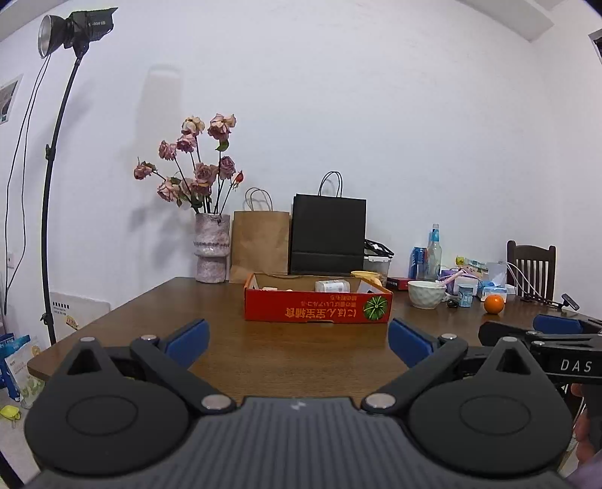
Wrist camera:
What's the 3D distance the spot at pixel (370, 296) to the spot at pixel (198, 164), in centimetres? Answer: ~63.6 centimetres
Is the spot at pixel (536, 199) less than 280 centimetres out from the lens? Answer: yes
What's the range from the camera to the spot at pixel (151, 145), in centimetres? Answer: ~98.4 centimetres
